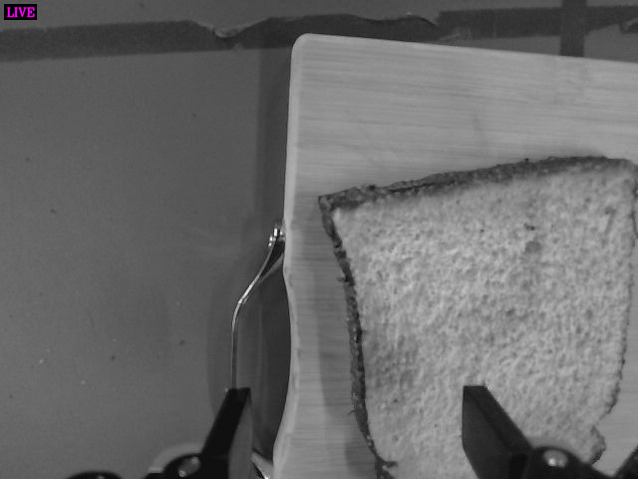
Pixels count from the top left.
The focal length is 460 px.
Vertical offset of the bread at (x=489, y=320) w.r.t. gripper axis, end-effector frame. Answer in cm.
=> 3.0 centimetres up.
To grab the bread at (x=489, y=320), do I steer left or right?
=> Right.
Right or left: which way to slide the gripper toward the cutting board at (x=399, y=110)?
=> Right.
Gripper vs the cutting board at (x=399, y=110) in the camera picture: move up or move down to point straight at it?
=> Up.
